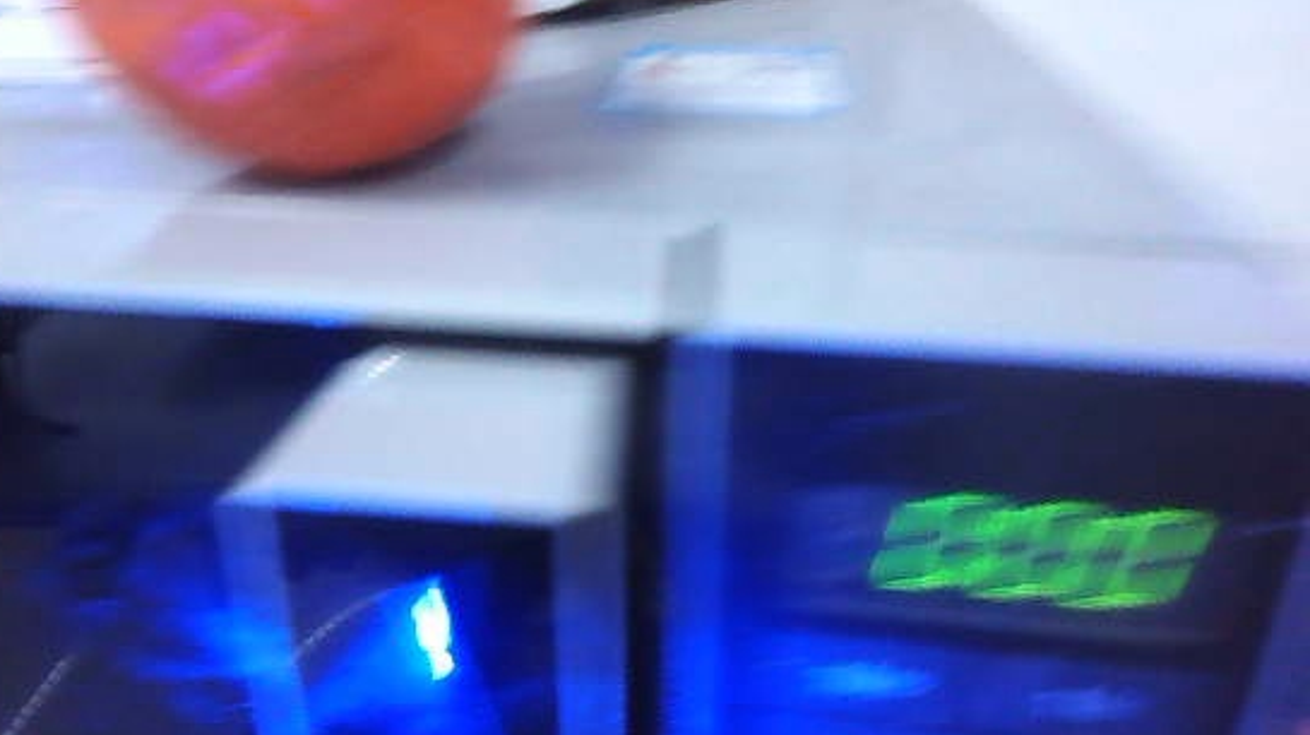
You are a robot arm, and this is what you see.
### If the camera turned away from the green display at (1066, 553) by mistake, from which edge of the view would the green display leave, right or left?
right

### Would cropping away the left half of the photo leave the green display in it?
yes

